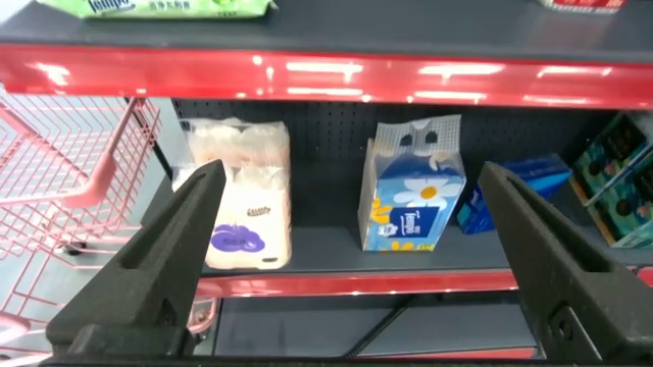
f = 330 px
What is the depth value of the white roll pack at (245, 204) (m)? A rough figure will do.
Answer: 0.47 m
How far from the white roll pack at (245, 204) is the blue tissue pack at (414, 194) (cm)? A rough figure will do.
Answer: 24 cm
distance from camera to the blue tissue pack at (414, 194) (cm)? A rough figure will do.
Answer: 49 cm
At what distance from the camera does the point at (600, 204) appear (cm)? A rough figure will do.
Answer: 67 cm
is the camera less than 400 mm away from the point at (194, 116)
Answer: no
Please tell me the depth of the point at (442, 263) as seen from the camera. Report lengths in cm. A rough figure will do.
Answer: 60 cm
